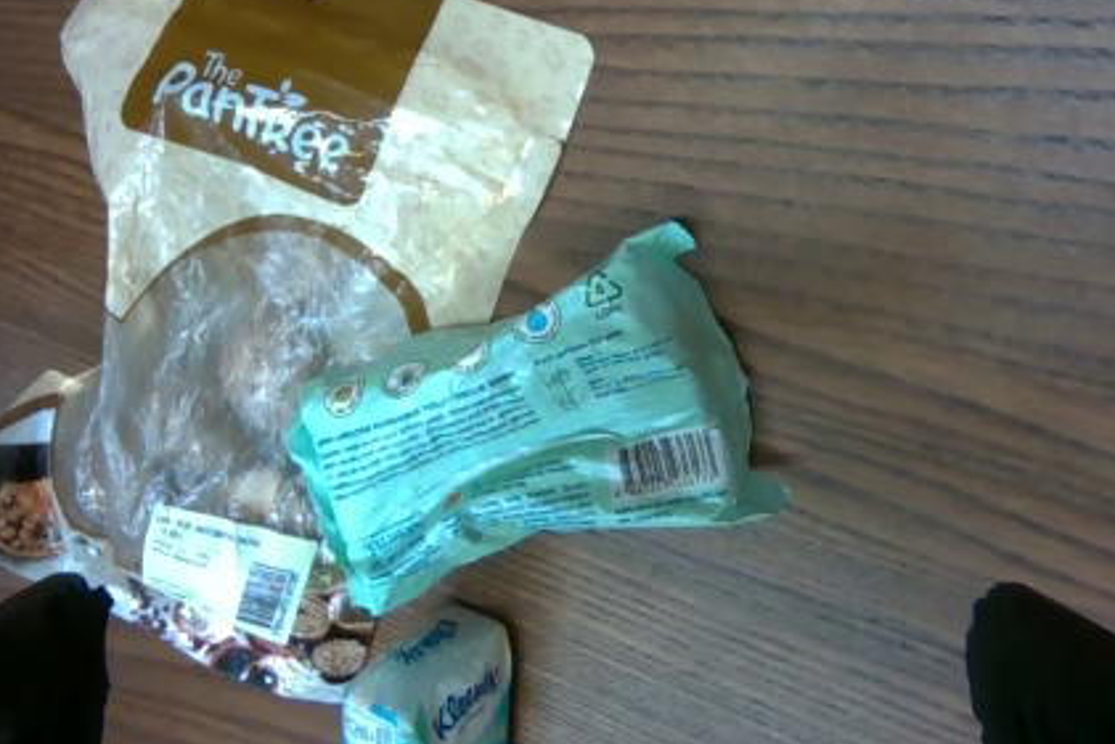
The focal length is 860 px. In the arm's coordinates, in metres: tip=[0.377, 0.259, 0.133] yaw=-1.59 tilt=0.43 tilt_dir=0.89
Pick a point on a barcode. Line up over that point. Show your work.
Barcode: at (676, 462)
Where the gripper would land: (738, 362)
Gap right in the picture: about -0.012 m
Gap up in the picture: about -0.023 m
Picture right, in the arm's axes = (cos(yaw), sin(yaw)) = (cos(-1.59), sin(-1.59)) = (-0.019, -1.000)
Picture up, in the arm's axes = (-sin(yaw), cos(yaw)) = (1.000, -0.019)
Move = gap right * picture right + gap up * picture up = -0.012 * (-0.019, -1.000) + (-0.023) * (1.000, -0.019) = (-0.023, 0.012) m
New position = tip + move = (0.377, 0.259) + (-0.023, 0.012) = (0.354, 0.271) m
Distance to move = sqrt((-0.023)^2 + 0.012^2) = 0.026 m
Lined up to begin with (within 0.02 m)? 0.026 >= 0.02, so no
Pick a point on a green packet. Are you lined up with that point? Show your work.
Green packet: at (552, 419)
Where the gripper would land: (738, 362)
Gap right in the picture: about -0.043 m
Gap up in the picture: about -0.015 m
Picture right, in the arm's axes = (cos(yaw), sin(yaw)) = (cos(-1.59), sin(-1.59)) = (-0.019, -1.000)
Picture up, in the arm's axes = (-sin(yaw), cos(yaw)) = (1.000, -0.019)
Move = gap right * picture right + gap up * picture up = -0.043 * (-0.019, -1.000) + (-0.015) * (1.000, -0.019) = (-0.014, 0.043) m
New position = tip + move = (0.377, 0.259) + (-0.014, 0.043) = (0.363, 0.302) m
Distance to move = sqrt((-0.014)^2 + 0.043^2) = 0.045 m
Lined up (within 0.02 m)? 0.045 >= 0.02, so no
